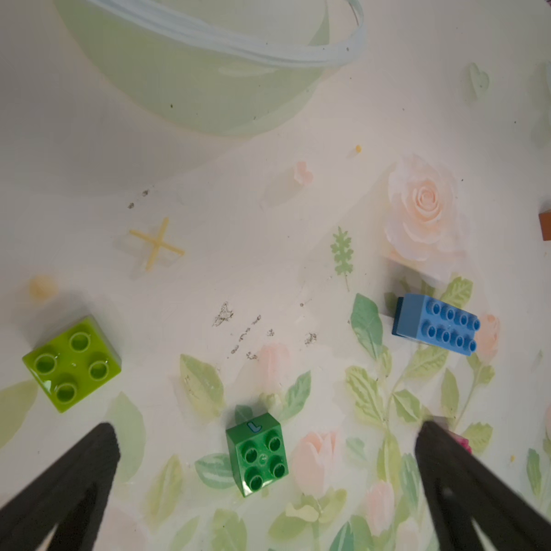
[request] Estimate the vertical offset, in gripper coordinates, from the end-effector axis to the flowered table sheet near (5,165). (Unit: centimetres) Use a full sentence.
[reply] In the gripper frame, the vertical correction needed to align with the flowered table sheet near (5,165) is 5.9 centimetres up.
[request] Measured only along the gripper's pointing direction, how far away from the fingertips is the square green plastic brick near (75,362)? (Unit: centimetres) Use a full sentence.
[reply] For the fingertips to be even with the square green plastic brick near (75,362), the arm must advance 5.5 centimetres.
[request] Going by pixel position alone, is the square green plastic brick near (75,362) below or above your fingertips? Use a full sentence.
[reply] The square green plastic brick near (75,362) appears above the fingertips in the picture.
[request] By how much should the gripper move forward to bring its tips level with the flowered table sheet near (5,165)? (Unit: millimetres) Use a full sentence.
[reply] To be level with the flowered table sheet near (5,165), the gripper must still advance 104 millimetres.
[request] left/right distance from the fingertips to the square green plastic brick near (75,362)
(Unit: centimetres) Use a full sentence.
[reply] The lateral move that lines the hand up with the square green plastic brick near (75,362) is 9.7 centimetres left.
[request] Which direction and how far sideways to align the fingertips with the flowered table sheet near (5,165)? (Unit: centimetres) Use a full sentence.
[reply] The off-center distance of the flowered table sheet near (5,165) from the gripper centerline is 13.8 centimetres left.
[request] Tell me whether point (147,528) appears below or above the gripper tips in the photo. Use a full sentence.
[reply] In the photo, point (147,528) is below the gripper tips.
